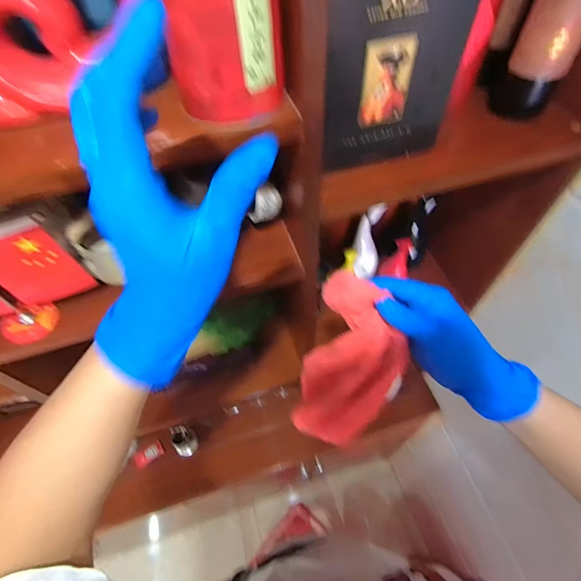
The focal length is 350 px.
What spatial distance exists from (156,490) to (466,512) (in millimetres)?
975

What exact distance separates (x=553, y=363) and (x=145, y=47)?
775 mm

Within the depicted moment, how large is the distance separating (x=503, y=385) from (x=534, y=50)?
38.3cm

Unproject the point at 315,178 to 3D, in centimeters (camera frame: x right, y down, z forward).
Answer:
(2.4, -10.8, 33.8)

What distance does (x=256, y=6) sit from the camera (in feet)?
0.736

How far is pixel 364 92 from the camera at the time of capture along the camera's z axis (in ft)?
1.121

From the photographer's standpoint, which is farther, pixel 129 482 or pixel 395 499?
pixel 395 499

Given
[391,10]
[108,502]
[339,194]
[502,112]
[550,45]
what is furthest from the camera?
[108,502]

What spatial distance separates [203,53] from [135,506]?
113.5cm

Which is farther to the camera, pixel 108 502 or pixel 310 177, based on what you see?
pixel 108 502

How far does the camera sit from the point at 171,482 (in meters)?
1.033

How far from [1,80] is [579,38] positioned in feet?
1.838

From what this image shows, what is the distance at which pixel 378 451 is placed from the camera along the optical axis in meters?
1.799

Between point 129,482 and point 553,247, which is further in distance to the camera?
point 129,482

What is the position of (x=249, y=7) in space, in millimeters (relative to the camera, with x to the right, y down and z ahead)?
(-26, -180, 222)

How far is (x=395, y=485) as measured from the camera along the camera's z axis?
1755mm

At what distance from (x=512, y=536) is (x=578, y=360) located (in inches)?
24.86

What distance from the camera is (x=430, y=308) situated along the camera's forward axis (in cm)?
29.7

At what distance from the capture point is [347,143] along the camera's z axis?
385mm

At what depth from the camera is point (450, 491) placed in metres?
1.204

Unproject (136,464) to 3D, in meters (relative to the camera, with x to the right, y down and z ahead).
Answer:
(-0.443, 0.502, 1.006)

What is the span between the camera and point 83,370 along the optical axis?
23.6cm

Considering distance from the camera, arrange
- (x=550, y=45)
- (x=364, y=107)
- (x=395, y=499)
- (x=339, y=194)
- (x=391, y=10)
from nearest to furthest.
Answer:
(x=391, y=10), (x=364, y=107), (x=550, y=45), (x=339, y=194), (x=395, y=499)
